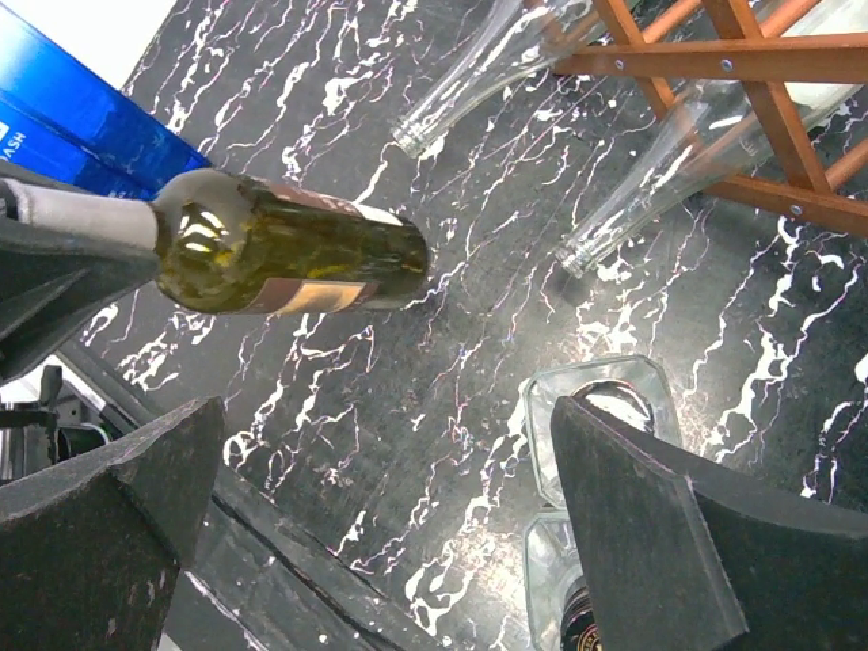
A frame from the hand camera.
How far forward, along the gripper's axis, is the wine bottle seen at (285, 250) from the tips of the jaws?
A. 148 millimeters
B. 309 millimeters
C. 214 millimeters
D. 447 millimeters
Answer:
A
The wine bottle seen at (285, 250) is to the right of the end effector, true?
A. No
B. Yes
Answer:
A
